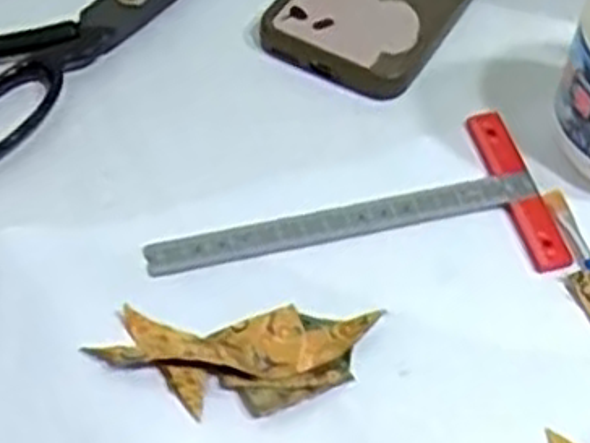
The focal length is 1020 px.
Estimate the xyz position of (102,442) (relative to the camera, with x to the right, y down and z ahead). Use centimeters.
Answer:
(-6.7, 7.7, 35.5)

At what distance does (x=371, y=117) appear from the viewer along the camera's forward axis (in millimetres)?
474

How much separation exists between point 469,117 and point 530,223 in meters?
0.07

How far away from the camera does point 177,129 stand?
463 mm

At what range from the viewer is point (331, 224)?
431 mm

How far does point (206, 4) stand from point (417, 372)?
229 mm

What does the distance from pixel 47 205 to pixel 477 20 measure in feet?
0.75

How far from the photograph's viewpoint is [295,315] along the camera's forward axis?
402 millimetres

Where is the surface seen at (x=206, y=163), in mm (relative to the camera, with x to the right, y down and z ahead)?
(-38, -25, 451)

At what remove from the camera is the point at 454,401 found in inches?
15.04

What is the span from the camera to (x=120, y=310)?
1.284ft

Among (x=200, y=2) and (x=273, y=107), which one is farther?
(x=200, y=2)

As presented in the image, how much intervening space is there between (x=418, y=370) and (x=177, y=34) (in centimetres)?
21.6

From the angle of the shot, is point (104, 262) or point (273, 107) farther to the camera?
point (273, 107)

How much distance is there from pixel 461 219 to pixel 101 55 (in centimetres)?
18.9

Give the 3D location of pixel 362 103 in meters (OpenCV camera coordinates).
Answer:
(0.032, -0.055, 0.480)

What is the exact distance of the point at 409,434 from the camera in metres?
0.37

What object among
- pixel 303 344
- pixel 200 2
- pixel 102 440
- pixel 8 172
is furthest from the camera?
pixel 200 2

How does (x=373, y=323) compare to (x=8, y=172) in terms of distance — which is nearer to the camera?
(x=373, y=323)

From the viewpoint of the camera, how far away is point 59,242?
1.361ft

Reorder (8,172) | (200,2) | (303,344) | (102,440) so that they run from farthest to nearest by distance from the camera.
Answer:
(200,2) > (8,172) > (303,344) > (102,440)

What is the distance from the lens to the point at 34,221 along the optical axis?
16.71 inches
